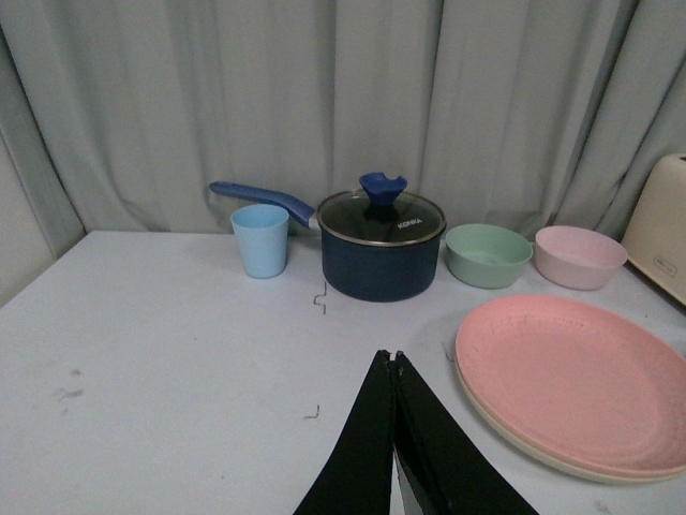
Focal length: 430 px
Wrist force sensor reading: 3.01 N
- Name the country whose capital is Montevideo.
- Uruguay
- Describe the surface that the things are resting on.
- They are on a white tabletop with a few scuffs and marks.
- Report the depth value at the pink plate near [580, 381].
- The depth is 43.0 centimeters.
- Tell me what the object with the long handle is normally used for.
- Cooking food on a stove
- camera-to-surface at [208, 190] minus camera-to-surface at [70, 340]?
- By about 15.8 centimeters.
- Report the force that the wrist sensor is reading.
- The wrist force sensor reads 3.01 N.
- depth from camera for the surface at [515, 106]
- Depth: 56.3 centimeters.
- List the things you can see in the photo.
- There is a light blue cup, a dark blue saucepan with a glass lid, a green bowl, a pink bowl, a pink plate stacked on a cream one, and part of a cream appliance.
